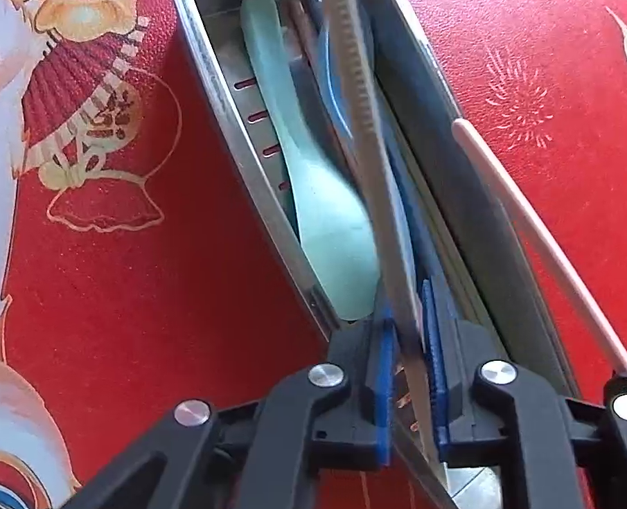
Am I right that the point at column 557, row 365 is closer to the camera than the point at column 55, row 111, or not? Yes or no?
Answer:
no
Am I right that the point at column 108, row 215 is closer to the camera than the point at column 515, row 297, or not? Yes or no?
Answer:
yes
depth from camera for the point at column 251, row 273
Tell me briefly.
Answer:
Somewhere near 17.5 cm.
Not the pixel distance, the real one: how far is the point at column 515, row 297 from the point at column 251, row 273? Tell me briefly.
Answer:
It comes to 12.0 cm.
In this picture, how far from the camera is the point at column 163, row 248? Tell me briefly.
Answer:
About 16.4 cm.
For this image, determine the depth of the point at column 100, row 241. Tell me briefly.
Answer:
Somewhere near 15.5 cm.
